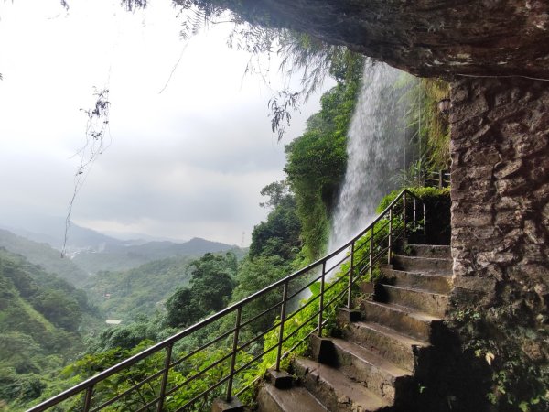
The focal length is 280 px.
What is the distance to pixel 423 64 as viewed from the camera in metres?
2.95

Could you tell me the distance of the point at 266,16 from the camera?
3074 mm

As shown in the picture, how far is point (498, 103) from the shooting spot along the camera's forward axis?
2758 millimetres

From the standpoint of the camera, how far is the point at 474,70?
273 centimetres

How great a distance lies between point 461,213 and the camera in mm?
3027

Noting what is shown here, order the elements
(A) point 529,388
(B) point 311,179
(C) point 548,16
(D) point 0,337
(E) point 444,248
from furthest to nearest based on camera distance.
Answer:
(D) point 0,337
(B) point 311,179
(E) point 444,248
(A) point 529,388
(C) point 548,16

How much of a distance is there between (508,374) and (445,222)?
9.66 feet

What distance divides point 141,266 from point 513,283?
7443 cm

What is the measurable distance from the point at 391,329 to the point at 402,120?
8.95 meters

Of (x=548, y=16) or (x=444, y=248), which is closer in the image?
(x=548, y=16)

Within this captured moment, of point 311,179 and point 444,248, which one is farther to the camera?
point 311,179

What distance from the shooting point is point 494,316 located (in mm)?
2641

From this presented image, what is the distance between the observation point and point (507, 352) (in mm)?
2531

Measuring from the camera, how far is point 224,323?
13664 mm

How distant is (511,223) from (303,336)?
248 cm

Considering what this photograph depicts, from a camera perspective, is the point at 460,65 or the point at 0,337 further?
the point at 0,337

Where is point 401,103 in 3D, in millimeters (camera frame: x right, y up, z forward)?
(4516, 3668, 9984)

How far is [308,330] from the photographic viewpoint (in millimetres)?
3410

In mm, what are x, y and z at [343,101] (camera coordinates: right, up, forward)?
(3685, 5589, 14945)

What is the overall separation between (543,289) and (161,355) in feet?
12.7

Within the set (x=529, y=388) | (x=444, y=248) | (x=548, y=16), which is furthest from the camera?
(x=444, y=248)

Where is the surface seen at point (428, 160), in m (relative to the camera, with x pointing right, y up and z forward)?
(4.45, 1.31, 8.08)

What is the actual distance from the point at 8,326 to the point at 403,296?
3532cm
